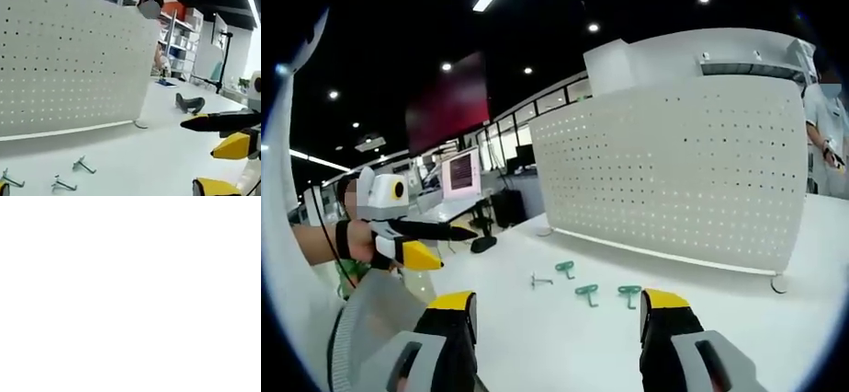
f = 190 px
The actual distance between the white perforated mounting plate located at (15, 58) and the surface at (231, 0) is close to 5.4 m.
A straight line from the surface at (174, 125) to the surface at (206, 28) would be 5.5 m long.
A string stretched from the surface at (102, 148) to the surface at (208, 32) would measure 5.7 m.
